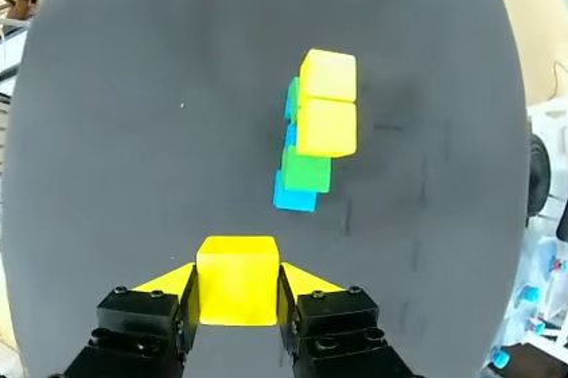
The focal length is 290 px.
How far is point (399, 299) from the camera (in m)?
0.238
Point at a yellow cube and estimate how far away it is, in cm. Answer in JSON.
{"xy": [325, 123], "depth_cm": 15.6}
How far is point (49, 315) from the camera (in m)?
0.237
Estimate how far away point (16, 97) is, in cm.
24.6
